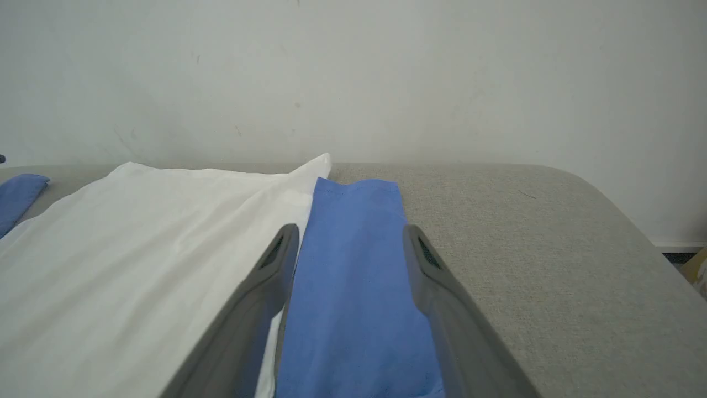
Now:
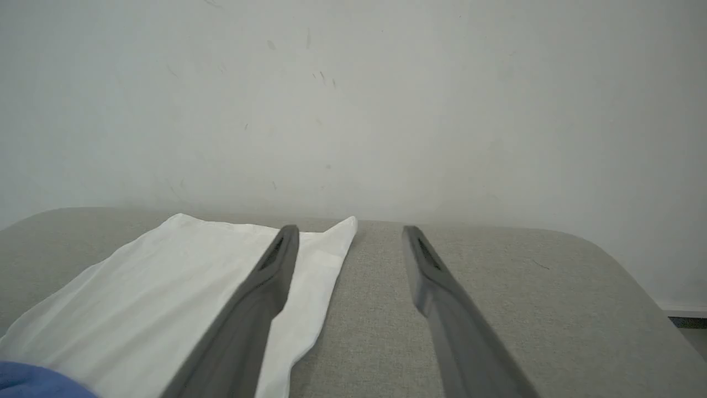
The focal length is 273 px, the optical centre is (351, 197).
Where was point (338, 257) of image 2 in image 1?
[311, 196]
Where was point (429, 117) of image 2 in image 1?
[408, 41]
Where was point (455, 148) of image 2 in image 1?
[437, 79]
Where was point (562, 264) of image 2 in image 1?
[548, 194]
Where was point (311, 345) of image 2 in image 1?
hidden
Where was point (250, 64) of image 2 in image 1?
out of view
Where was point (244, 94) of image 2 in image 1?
[192, 17]
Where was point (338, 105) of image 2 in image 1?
[304, 28]
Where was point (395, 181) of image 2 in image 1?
[372, 121]
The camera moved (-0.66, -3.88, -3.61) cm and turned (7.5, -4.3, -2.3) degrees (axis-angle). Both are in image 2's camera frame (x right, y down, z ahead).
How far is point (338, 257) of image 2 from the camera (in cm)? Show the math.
Match in image 1: (311, 196)
Lens distortion: small
Corrected for the turn = (311, 196) rotated by (-7.5, 4.3, 2.3) degrees = (331, 231)
Shift in y = 231 - 257 = -26 px
Pixels from centre = 231 - 197 = 34 px
Depth = (focal length × move down - pixels from centre × move ahead) / shift = (273 × (-3.88) - 34 × (-3.61)) / (-26) = (-1059.24 - (-122.74)) / (-26) = -936.5 / (-26) = 36.0 cm
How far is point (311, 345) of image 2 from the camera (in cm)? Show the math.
Match in image 1: hidden, so can't triangulate
Depth by eye ≈ 25.3 cm
